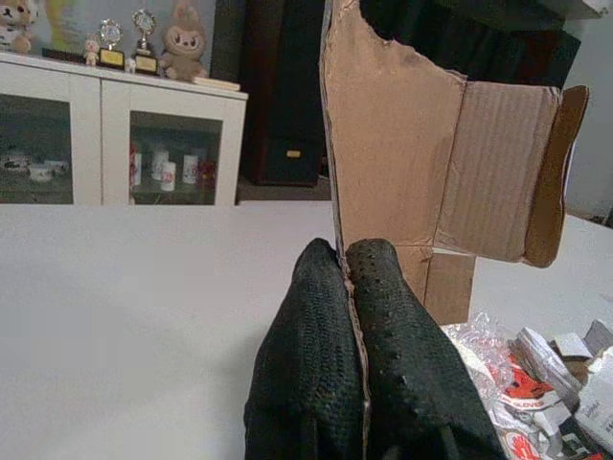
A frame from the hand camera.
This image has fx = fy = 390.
viewer distance to pixel (443, 176) (m)	0.223
direct distance pixel (491, 144)–pixel (113, 149) (m)	0.945
farthest of pixel (491, 144) and pixel (113, 149)	pixel (113, 149)
pixel (462, 80) camera distance (m)	0.217
3D dist pixel (537, 167) to pixel (168, 81) (m)	0.933
range pixel (443, 176) to pixel (462, 80) (m)	0.054
distance camera to pixel (220, 140) (m)	1.056
